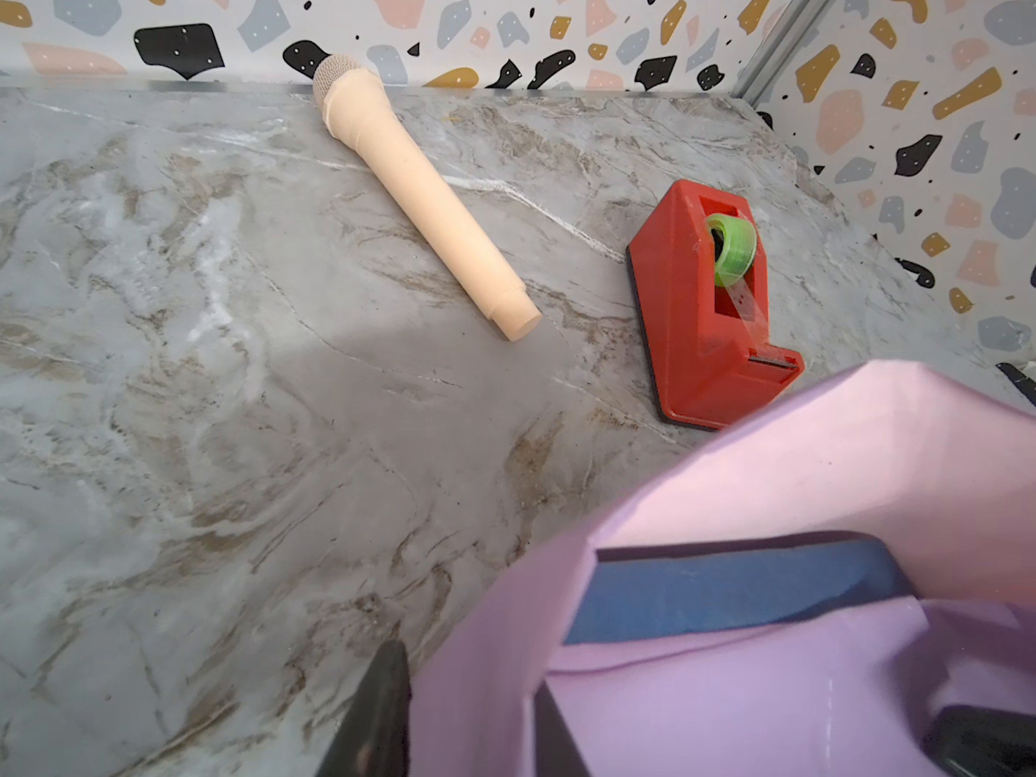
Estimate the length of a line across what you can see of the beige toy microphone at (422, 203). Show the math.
Actual size ≈ 23.3 cm
Endpoints: (322, 60), (519, 339)
Apparent size = sqrt((519 - 322)^2 + (339 - 60)^2) = 342 px
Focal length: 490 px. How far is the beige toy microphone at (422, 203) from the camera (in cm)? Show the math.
Depth = focal length * actual size / apparent size = 490 * 23.3 / 342 = 33.4 cm
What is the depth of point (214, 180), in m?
0.318
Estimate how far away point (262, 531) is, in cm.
22.3
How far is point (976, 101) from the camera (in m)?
0.486
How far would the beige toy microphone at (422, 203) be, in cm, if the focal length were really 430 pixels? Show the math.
Depth = focal length * actual size / apparent size = 430 * 23.3 / 342 = 29.3 cm
